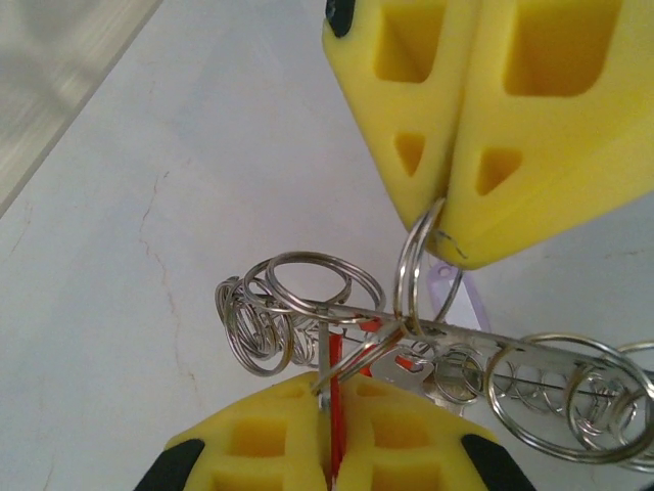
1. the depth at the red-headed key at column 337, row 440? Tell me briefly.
6.2cm.
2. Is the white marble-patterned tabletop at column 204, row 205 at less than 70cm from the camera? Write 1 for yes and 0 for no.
1
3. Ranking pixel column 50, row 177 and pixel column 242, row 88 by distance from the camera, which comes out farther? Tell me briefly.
Pixel column 50, row 177.
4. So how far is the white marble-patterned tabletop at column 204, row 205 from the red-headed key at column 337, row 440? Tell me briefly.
Just about 27.7cm.
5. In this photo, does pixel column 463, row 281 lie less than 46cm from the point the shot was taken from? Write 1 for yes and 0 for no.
1
